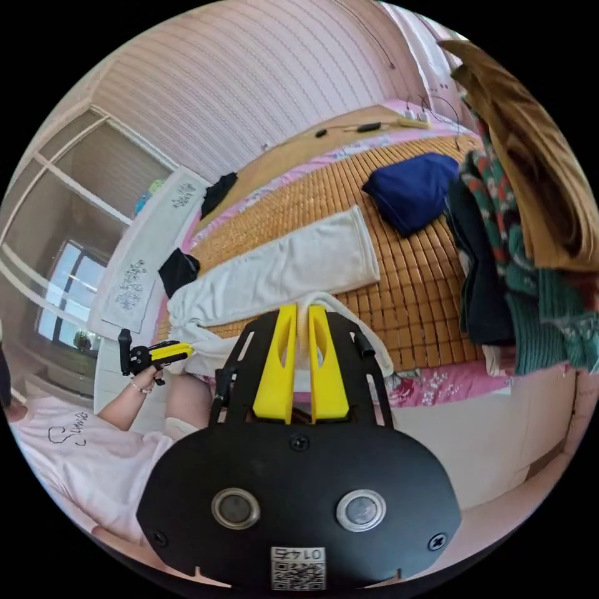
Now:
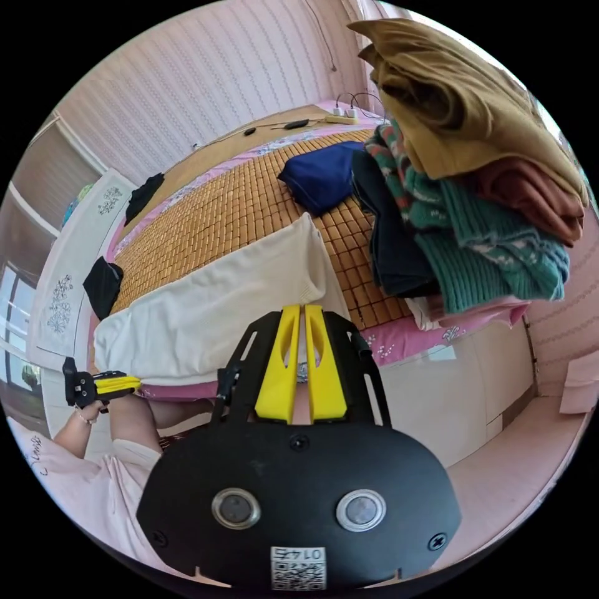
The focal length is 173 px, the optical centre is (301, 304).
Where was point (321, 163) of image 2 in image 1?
[406, 177]
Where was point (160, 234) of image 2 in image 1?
[239, 234]
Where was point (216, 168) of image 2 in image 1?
[292, 171]
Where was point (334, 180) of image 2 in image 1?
[422, 198]
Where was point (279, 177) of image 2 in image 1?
[362, 189]
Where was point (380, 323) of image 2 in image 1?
[455, 362]
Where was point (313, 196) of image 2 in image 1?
[401, 215]
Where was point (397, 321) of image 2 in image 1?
[470, 363]
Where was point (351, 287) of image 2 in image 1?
[434, 320]
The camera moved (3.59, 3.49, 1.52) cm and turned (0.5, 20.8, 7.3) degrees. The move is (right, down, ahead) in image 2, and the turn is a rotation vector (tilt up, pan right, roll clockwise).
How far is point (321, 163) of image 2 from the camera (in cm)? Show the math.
Match in image 1: (406, 177)
Lens distortion: too large to triangulate
Depth by eye ≈ 32.7 cm
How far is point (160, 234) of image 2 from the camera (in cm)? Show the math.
Match in image 1: (239, 234)
Lens distortion: too large to triangulate
Depth by eye ≈ 52.5 cm
